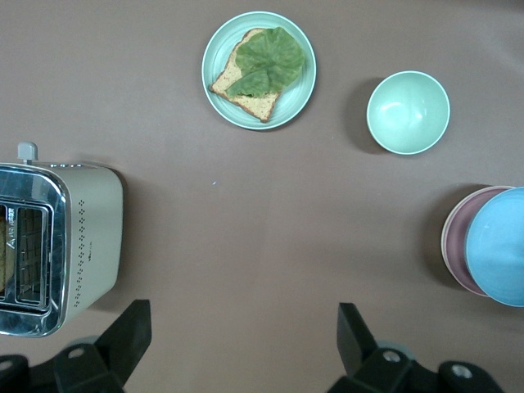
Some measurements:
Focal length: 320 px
(1) Now determine: the blue plate at pixel column 295, row 96 or the toaster at pixel column 60, row 209, which is farther from the camera?
Solution: the blue plate
(2) how wide would u say the blue plate at pixel column 295, row 96 is
Measure in inches.
Solution: 7.9 inches
(3) The blue plate at pixel column 295, row 96 is how far from the toaster at pixel column 60, row 209 (inches)?
Solution: 16.2 inches
